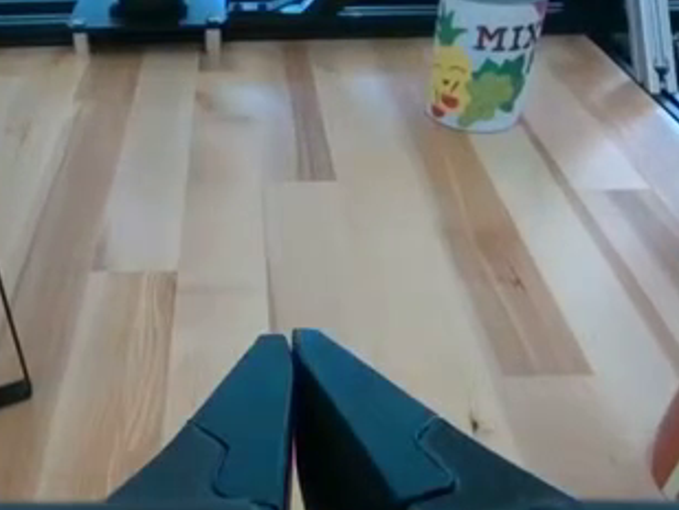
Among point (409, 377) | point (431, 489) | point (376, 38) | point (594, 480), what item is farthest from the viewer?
point (376, 38)

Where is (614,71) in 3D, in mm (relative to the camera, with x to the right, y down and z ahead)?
(196, -135, 556)

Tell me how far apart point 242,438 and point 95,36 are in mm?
538

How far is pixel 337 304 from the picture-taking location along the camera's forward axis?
33.6 cm

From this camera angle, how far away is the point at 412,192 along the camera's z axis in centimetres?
41.5

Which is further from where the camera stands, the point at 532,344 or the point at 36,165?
the point at 36,165

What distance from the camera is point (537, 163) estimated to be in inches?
17.60

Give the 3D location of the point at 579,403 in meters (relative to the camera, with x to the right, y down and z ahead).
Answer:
(0.092, 0.059, 0.302)

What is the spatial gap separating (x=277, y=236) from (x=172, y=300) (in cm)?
7.0

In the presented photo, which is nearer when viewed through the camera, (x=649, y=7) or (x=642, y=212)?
(x=642, y=212)

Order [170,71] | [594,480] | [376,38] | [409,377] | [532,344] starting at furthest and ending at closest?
[376,38] → [170,71] → [532,344] → [409,377] → [594,480]

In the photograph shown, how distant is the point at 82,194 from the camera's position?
15.36 inches

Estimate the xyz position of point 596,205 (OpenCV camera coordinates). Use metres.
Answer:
(0.137, -0.027, 0.416)

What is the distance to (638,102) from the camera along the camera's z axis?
20.37 inches

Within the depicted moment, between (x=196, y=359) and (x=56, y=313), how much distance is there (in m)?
0.073

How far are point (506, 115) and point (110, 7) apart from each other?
32.0cm

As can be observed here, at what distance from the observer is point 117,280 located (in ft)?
1.098

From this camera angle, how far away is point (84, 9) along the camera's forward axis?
1.802 ft

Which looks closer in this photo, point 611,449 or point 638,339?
point 611,449

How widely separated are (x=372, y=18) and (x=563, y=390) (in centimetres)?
37.0

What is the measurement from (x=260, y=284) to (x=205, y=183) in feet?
0.308

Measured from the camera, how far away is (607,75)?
1.810 ft

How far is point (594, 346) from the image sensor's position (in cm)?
32.8
